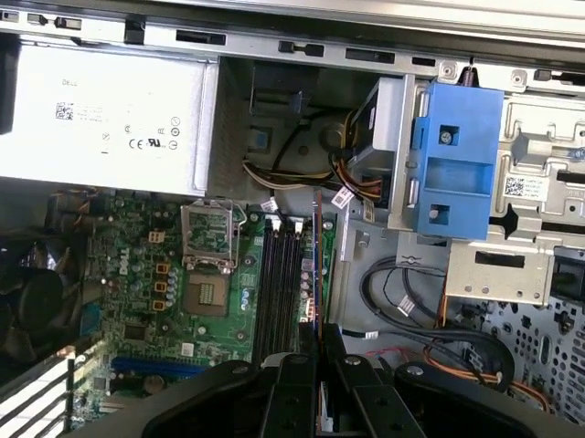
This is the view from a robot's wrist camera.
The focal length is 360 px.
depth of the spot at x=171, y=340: 35.8 cm.
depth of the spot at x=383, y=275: 36.8 cm.
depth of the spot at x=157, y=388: 35.5 cm.
